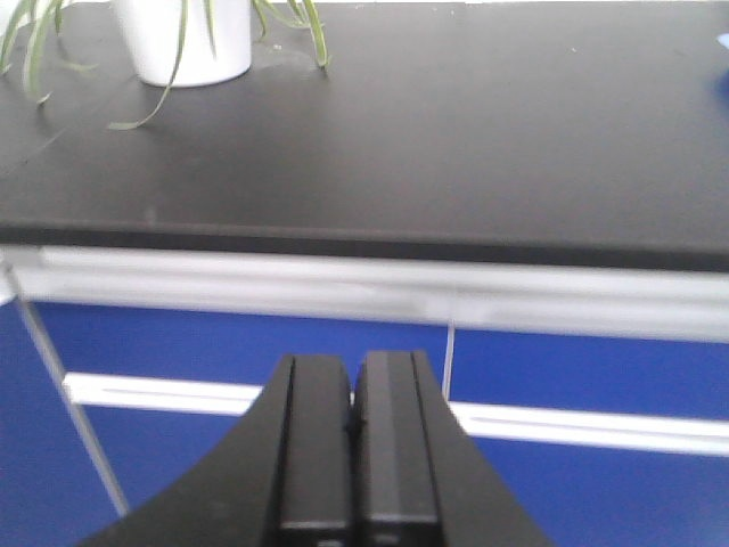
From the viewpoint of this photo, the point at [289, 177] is 0.458 m away.
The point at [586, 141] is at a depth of 0.495 m.
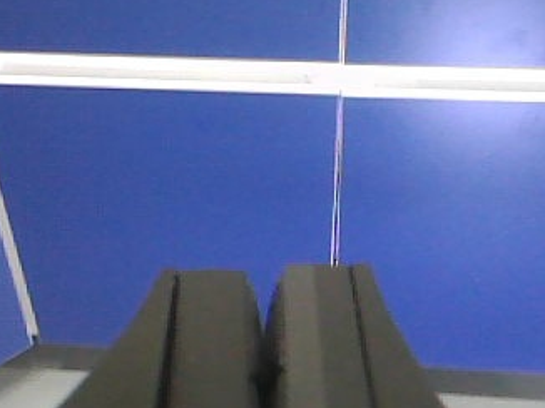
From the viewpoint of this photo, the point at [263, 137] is 0.845 m away.
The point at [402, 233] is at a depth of 0.915 m.
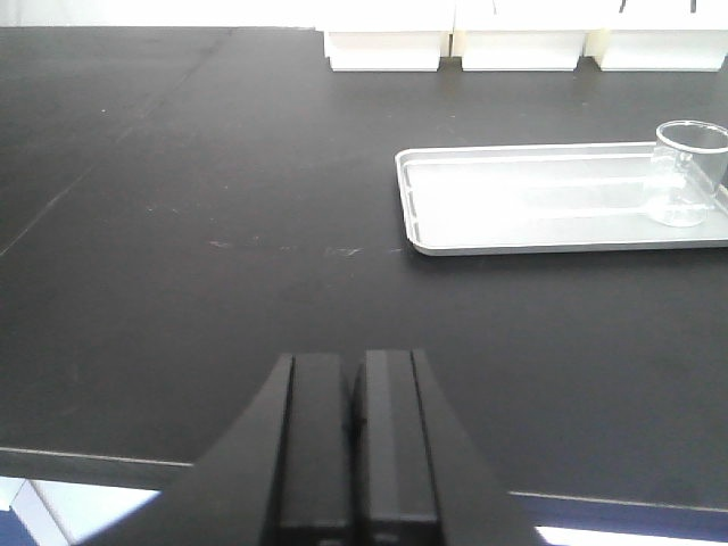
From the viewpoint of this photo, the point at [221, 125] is 0.567 m away.
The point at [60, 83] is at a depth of 0.692 m.
